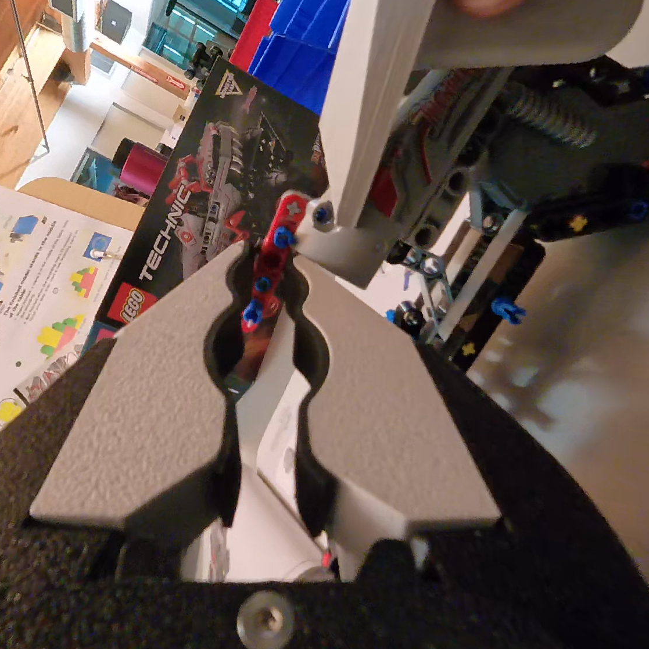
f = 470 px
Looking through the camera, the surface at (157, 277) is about 36.5 cm away.
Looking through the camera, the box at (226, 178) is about 39.7 cm away.
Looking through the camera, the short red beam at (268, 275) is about 13.7 cm away.
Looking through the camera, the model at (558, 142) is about 13.4 cm away.
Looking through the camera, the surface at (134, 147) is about 59.4 cm away.
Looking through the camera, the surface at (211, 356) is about 9.1 cm away.
